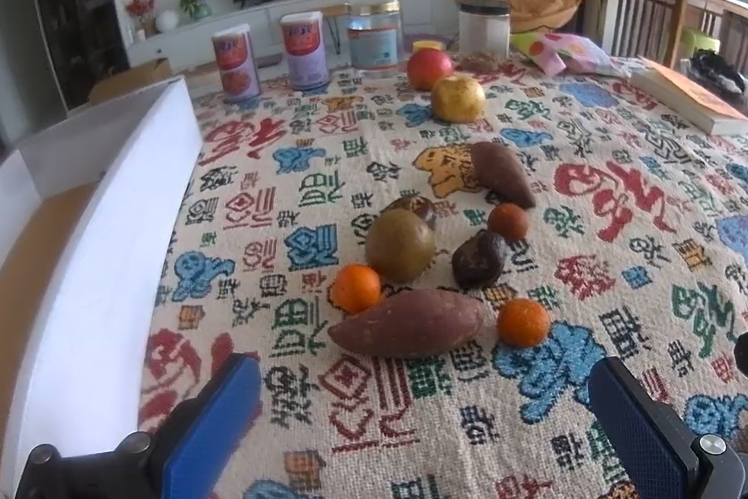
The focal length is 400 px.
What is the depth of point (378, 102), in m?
0.522
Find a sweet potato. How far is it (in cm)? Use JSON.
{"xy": [409, 331], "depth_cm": 22.2}
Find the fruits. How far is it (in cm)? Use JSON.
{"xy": [401, 246], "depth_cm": 26.3}
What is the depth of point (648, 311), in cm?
25.7
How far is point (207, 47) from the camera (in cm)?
234.6
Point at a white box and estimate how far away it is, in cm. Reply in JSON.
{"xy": [126, 231], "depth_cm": 24.1}
